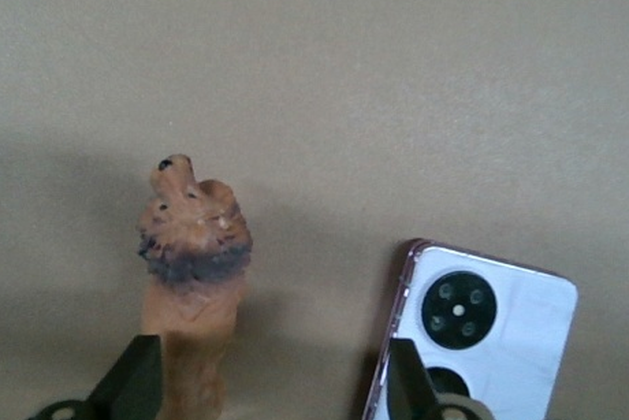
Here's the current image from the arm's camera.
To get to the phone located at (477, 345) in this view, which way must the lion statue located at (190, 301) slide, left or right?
right

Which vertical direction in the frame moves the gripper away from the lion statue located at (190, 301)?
down

